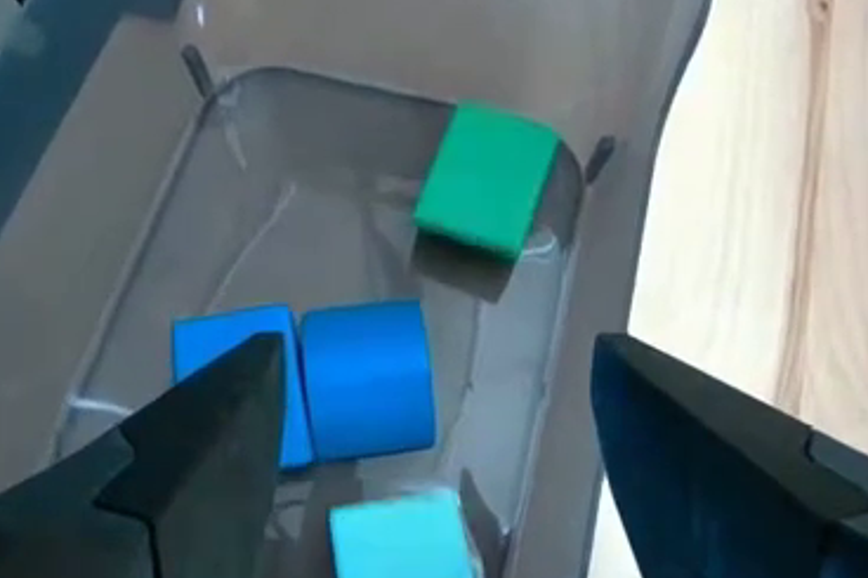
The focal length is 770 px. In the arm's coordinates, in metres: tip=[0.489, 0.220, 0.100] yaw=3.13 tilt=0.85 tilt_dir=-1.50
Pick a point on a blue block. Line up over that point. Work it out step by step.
Blue block: pixel (366, 376)
Going straight down, the gripper lands at: (445, 476)
Gap right in the picture ≈ -0.017 m
Gap up in the picture ≈ 0.018 m
Picture right, in the arm's axes = (cos(yaw), sin(yaw)) = (cos(3.13), sin(3.13)) = (-1.000, 0.012)
Picture up, in the arm's axes = (-sin(yaw), cos(yaw)) = (-0.012, -1.000)
Move = gap right × picture right + gap up × picture up = -0.017 × (-1.000, 0.012) + 0.018 × (-0.012, -1.000) = (0.017, -0.018) m
Goal = tip + move = (0.489, 0.220) + (0.017, -0.018) = (0.506, 0.202) m
Length of the move = √(0.017² + (-0.018)²) = 0.025 m
Lined up already (within 0.02 m)? 0.025 ≥ 0.02, so no
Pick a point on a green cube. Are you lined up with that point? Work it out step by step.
Green cube: pixel (482, 194)
Going straight down, the gripper lands at: (445, 476)
Gap right in the picture ≈ 0.012 m
Gap up in the picture ≈ 0.066 m
Picture right, in the arm's axes = (cos(yaw), sin(yaw)) = (cos(3.13), sin(3.13)) = (-1.000, 0.012)
Picture up, in the arm's axes = (-sin(yaw), cos(yaw)) = (-0.012, -1.000)
Move = gap right × picture right + gap up × picture up = 0.012 × (-1.000, 0.012) + 0.066 × (-0.012, -1.000) = (-0.013, -0.066) m
Goal = tip + move = (0.489, 0.220) + (-0.013, -0.066) = (0.476, 0.154) m
Length of the move = √((-0.013)² + (-0.066)²) = 0.067 m
Lined up (within 0.02 m)? 0.067 ≥ 0.02, so no
